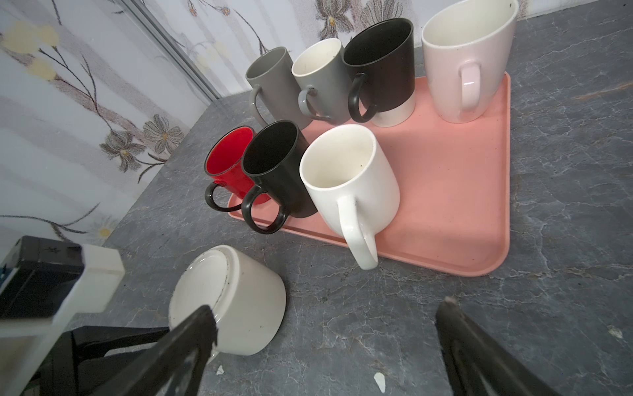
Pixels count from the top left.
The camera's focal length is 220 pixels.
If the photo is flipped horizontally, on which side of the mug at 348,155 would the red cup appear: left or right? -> Right
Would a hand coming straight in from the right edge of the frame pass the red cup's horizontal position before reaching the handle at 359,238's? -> No
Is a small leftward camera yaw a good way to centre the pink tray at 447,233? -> No
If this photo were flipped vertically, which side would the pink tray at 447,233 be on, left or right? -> Right
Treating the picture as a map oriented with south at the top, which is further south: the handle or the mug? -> The mug
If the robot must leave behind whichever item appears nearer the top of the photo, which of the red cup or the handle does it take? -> The handle
